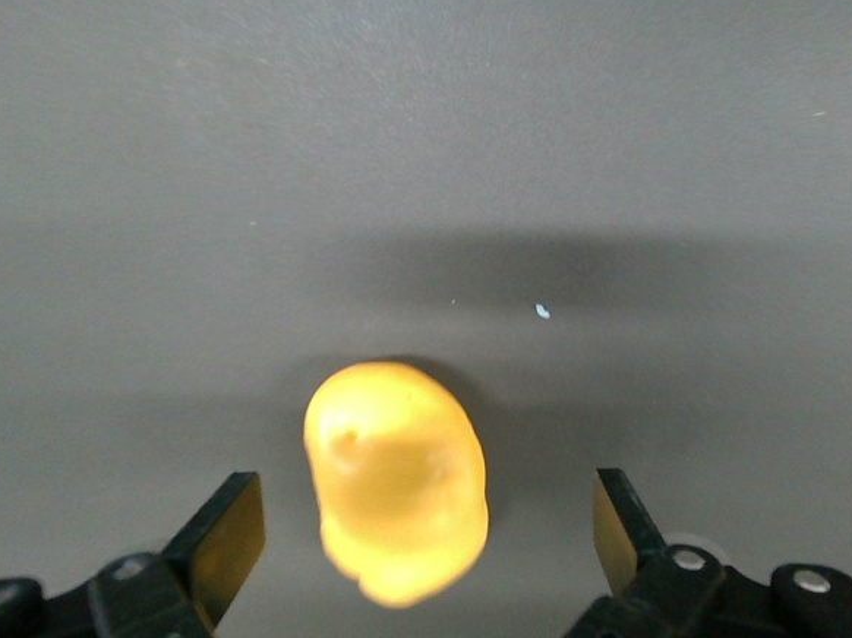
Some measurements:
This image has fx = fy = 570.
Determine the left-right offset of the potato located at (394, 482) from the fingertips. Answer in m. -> 0.015 m left
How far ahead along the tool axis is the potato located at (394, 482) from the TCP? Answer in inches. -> 1.5 in
